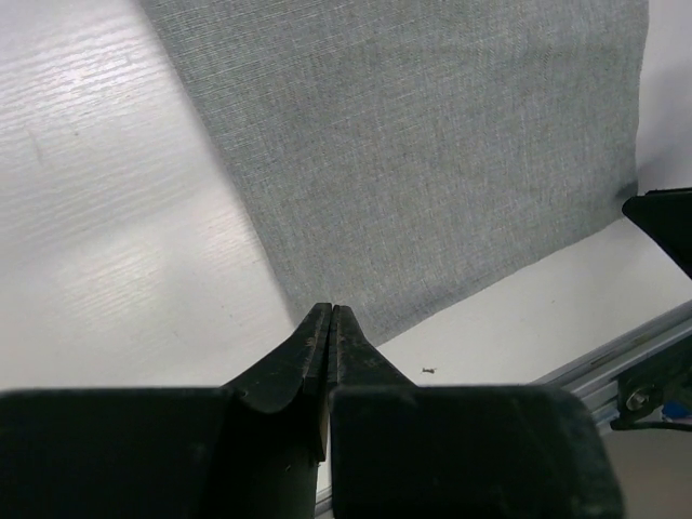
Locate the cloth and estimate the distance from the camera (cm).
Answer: (433, 142), 24.1 centimeters
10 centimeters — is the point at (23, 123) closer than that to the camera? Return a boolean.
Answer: False
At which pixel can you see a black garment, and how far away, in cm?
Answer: Black garment not visible.
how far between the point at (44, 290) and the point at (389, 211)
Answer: 18.8 centimeters.
